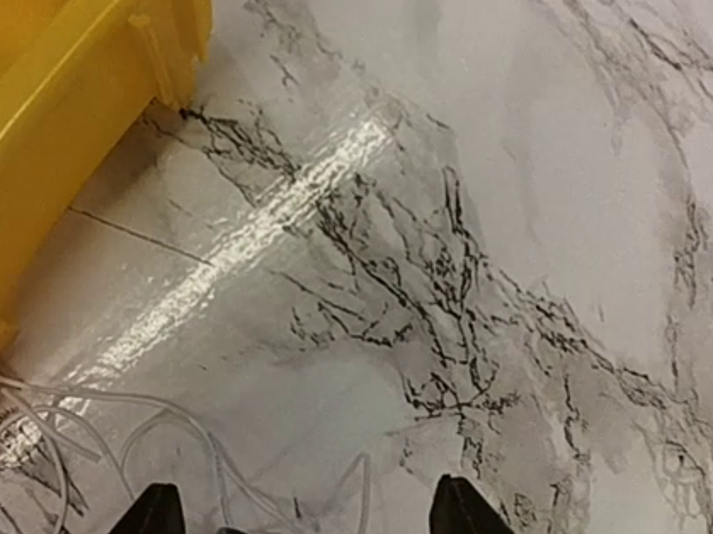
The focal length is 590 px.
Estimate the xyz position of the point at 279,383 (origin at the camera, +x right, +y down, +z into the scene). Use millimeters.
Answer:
(-22, 34, 169)

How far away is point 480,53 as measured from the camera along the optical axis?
18.9 cm

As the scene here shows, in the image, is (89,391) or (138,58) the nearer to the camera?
(138,58)

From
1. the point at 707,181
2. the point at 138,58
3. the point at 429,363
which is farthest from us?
the point at 707,181

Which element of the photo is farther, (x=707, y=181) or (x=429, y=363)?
(x=707, y=181)

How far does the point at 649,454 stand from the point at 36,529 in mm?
210

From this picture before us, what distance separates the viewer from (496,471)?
18.1cm

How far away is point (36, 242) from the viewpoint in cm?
14.7

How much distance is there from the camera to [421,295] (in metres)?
0.179

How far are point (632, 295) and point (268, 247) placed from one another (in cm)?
12.8

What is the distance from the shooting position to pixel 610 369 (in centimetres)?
19.1

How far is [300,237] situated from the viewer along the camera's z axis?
173mm

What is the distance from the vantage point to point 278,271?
171mm

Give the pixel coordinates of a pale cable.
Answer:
(123, 446)

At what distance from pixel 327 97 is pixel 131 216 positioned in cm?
7.0

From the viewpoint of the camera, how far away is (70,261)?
159 millimetres

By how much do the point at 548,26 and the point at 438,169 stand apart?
74mm

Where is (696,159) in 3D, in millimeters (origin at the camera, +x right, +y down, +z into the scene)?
(137, -40, 206)
